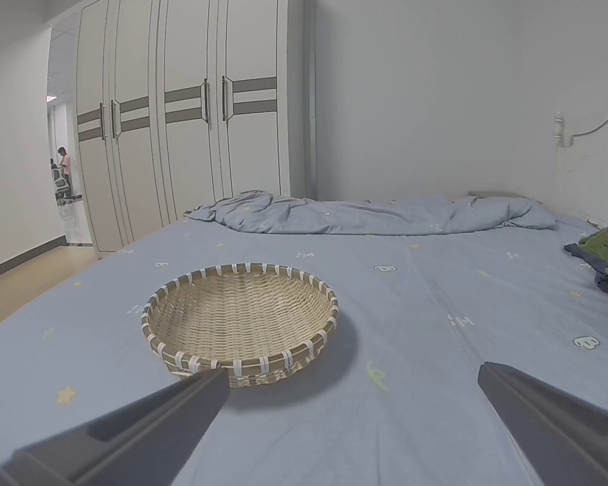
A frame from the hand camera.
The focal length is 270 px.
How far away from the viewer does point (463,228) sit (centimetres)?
86.9 centimetres
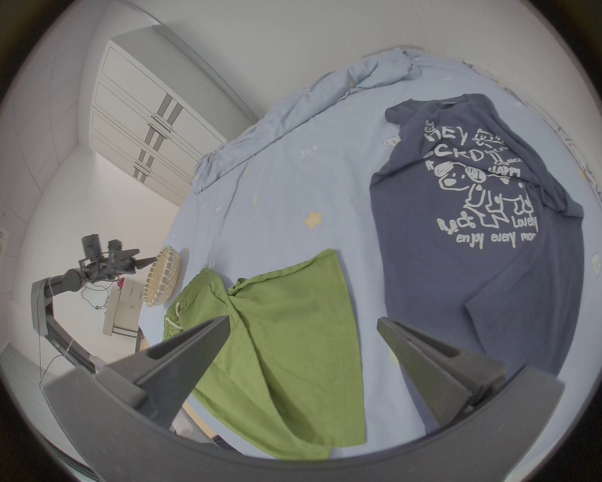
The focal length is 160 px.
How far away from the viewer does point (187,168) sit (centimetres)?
139.1 centimetres
